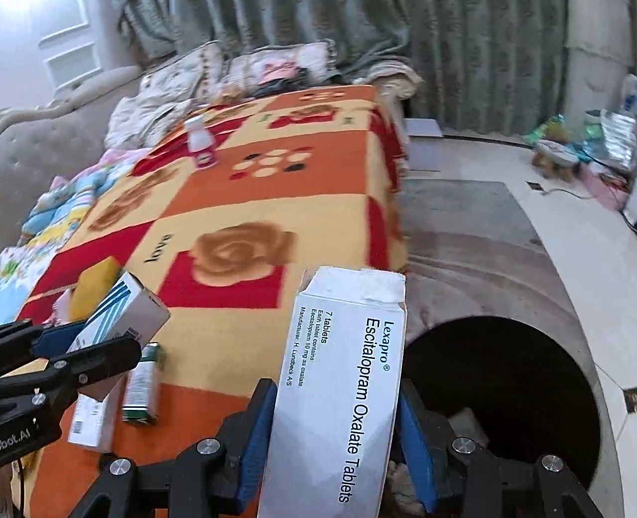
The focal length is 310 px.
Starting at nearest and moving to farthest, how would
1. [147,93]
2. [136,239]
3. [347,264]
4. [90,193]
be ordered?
[347,264] → [136,239] → [90,193] → [147,93]

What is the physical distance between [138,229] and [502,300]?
3.035 ft

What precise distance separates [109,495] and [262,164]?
521 millimetres

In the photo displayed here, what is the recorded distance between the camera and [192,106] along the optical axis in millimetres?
1578

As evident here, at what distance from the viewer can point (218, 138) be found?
2.328 ft

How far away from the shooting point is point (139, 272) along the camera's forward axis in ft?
1.166

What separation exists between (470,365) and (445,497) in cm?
25.8

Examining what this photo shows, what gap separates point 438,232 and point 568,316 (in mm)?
545

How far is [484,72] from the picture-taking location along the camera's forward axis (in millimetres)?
1537

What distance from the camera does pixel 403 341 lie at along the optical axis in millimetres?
101

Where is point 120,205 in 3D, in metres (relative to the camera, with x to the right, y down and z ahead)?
(-0.411, -0.128, 0.543)

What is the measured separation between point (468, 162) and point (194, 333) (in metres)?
1.632

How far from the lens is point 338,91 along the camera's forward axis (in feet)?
2.967

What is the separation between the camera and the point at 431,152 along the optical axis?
1.361 meters

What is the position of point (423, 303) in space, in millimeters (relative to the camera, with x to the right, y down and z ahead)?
(299, 121, 837)

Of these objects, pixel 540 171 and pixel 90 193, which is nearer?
pixel 90 193

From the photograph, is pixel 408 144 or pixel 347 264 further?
pixel 408 144

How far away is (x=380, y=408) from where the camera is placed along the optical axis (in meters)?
0.092

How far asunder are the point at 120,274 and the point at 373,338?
0.393 m

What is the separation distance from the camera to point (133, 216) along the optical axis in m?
0.490

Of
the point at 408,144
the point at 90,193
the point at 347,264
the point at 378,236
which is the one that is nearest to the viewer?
the point at 347,264

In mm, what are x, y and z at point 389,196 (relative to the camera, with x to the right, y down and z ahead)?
(129, -117, 551)

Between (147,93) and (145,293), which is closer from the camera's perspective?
(145,293)
